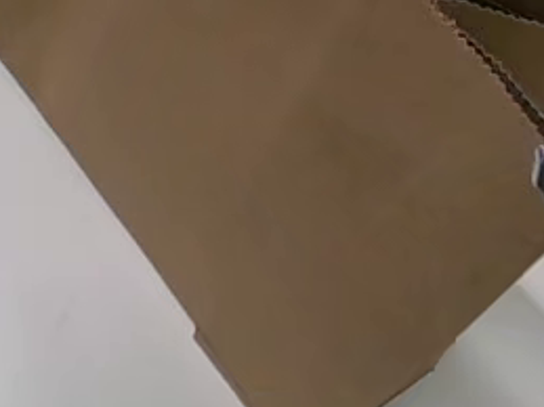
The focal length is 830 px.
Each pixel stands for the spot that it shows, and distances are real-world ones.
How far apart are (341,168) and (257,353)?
0.074 metres

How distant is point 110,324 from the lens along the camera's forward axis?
0.912ft

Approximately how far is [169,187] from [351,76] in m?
0.086

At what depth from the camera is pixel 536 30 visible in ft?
0.665

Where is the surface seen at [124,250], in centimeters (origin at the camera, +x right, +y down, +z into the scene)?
(-5.2, 1.6, 29.1)

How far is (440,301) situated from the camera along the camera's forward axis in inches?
8.38

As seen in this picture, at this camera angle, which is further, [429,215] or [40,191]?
[40,191]

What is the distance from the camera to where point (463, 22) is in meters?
0.203

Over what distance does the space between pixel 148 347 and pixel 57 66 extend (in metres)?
0.104

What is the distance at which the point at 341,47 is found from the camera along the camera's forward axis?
0.690 feet

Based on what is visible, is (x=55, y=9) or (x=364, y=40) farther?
(x=55, y=9)

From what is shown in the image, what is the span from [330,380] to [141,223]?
8.4cm

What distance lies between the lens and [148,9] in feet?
0.839

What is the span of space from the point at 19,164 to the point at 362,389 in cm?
14.5

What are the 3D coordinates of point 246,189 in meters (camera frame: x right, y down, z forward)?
(-0.008, -0.004, 0.249)

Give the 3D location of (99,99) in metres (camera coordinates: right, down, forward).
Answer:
(-0.060, -0.036, 0.283)

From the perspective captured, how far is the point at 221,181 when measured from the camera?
25.5 centimetres

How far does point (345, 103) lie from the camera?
0.214 meters

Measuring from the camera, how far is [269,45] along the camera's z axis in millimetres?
227

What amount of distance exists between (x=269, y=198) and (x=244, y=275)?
0.099ft

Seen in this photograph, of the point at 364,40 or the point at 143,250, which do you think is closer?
the point at 364,40
